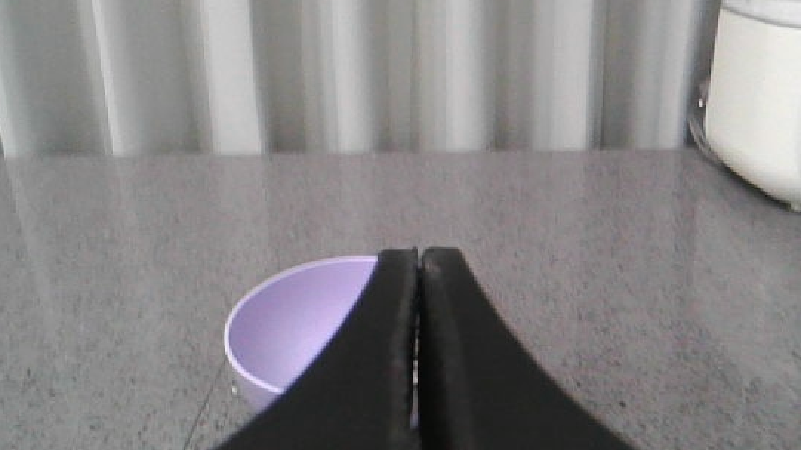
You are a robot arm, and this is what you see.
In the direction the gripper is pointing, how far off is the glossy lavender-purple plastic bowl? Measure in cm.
approximately 26.3 cm

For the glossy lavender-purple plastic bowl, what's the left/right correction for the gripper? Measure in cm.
left by 7.7 cm

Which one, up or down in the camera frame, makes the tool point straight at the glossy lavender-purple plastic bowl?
down

